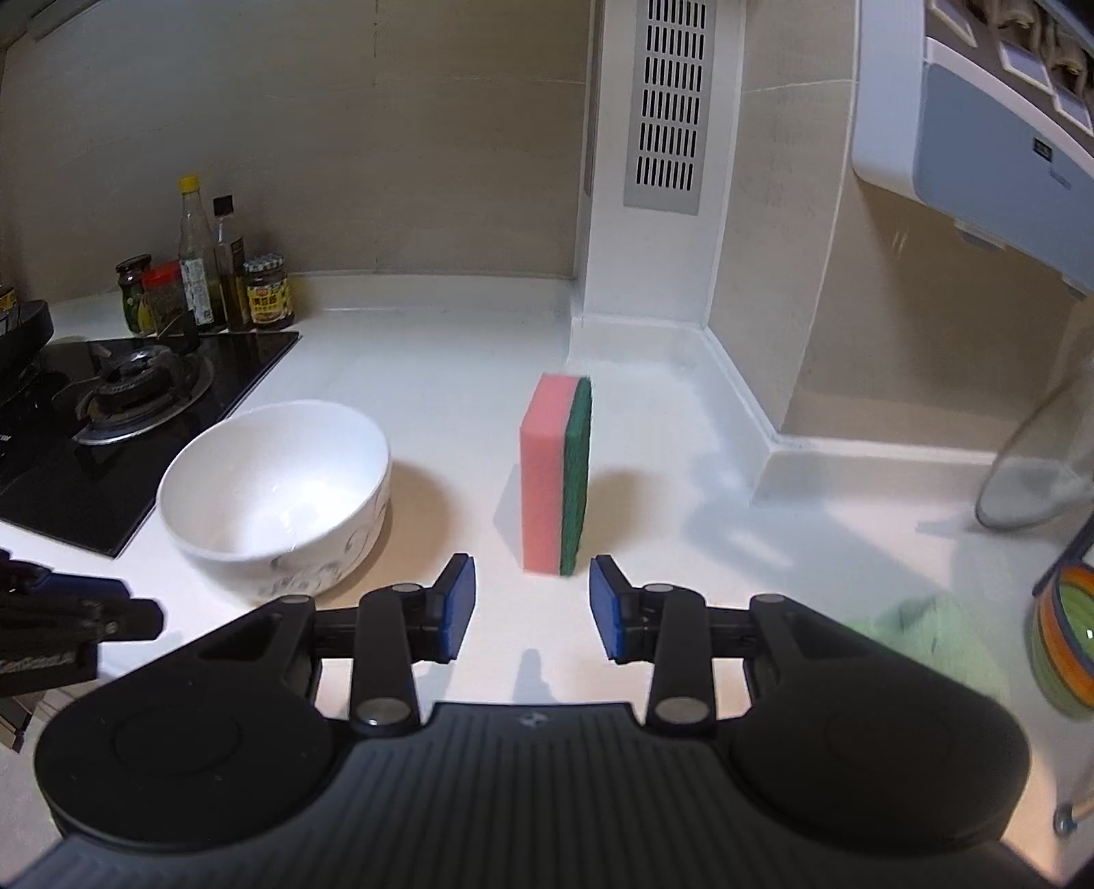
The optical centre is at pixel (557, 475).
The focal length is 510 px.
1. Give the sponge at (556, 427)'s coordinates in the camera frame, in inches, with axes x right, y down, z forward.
(0.2, -0.6, 11.2)
